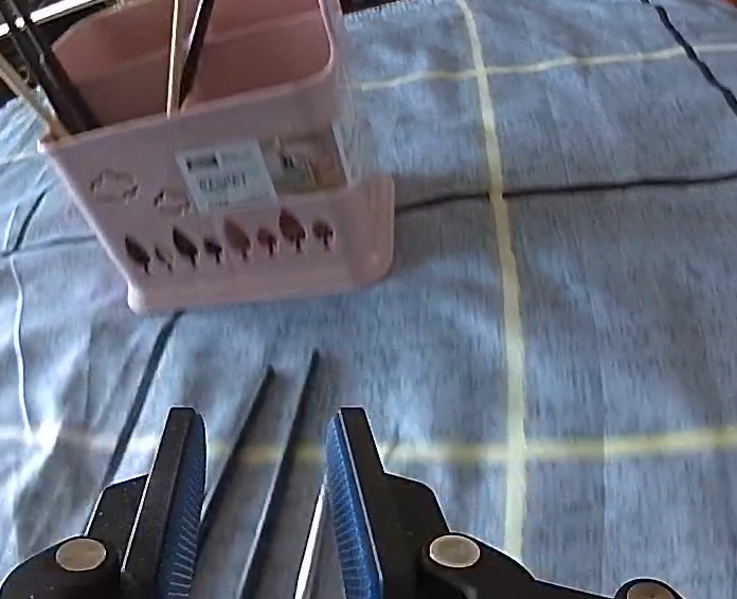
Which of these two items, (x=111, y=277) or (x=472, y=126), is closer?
(x=111, y=277)

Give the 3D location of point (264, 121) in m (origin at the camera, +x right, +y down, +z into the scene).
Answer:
(-0.042, -0.073, 0.257)

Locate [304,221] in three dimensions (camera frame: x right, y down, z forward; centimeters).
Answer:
(-2.9, -3.6, 29.7)

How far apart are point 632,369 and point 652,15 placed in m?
0.356

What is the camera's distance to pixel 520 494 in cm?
21.8

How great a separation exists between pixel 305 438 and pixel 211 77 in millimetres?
171

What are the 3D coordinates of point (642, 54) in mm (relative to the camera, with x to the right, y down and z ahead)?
(204, -171, 419)

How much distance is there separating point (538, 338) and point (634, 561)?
10.4cm

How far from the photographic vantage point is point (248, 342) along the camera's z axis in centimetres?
30.2

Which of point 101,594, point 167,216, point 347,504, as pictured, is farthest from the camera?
point 167,216

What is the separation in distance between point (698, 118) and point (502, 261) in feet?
0.568

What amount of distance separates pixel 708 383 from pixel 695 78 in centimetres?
25.1

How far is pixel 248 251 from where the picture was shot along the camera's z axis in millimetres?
312

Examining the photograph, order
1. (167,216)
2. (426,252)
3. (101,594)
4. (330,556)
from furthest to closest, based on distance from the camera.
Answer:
1. (426,252)
2. (167,216)
3. (330,556)
4. (101,594)

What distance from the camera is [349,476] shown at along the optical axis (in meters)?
0.100

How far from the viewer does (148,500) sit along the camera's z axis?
8.7cm

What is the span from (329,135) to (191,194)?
0.071 metres

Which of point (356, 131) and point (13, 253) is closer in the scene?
point (356, 131)

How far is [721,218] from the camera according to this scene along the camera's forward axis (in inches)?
11.33

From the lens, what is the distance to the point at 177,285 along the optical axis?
32.8cm

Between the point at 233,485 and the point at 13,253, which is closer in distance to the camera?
the point at 233,485

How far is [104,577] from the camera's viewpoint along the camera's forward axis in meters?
0.070

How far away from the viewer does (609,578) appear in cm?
18.8
